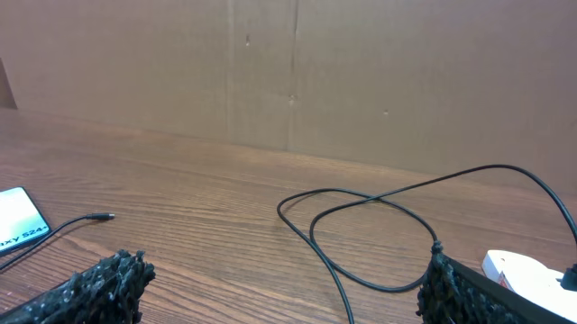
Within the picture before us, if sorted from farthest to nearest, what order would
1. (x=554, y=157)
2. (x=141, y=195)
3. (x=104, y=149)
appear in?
(x=104, y=149)
(x=554, y=157)
(x=141, y=195)

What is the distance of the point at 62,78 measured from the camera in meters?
0.757

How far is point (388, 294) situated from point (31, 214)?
467 mm

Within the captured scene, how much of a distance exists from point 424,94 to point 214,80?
432mm

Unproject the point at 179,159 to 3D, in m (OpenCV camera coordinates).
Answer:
(-0.215, -0.002, 0.591)

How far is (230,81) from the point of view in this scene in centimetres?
63.7

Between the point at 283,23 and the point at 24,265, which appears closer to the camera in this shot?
the point at 24,265

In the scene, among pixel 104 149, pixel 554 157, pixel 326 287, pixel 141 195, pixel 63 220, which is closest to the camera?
pixel 326 287

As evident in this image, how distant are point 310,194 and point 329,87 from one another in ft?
0.750

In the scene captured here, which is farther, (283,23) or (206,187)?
(283,23)

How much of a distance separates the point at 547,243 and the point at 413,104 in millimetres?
296

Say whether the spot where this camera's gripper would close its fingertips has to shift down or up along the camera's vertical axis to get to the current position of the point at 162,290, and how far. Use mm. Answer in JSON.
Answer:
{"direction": "down", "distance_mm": 101}

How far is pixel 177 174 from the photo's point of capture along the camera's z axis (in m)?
0.538

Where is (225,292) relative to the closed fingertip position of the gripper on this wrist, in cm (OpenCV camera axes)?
(-6.3, 10.4, 21.1)

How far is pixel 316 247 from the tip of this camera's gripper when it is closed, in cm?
28.4

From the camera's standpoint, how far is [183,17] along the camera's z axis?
2.013 ft

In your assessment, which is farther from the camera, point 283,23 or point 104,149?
point 104,149

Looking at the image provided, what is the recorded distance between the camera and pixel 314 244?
14.52 inches

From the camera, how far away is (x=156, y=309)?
28.4 cm

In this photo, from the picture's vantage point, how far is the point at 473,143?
55.3 centimetres

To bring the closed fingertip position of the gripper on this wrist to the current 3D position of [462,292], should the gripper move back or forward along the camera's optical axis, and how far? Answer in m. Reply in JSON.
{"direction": "back", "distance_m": 0.019}

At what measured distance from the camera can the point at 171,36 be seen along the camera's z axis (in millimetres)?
635

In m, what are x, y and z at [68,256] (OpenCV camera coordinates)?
(-0.256, 0.112, 0.341)

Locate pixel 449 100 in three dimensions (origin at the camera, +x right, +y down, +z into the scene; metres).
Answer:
(0.302, -0.112, 0.537)

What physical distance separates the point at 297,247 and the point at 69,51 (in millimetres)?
755

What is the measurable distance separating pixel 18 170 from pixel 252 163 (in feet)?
1.380

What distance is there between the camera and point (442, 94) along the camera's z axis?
0.537 metres
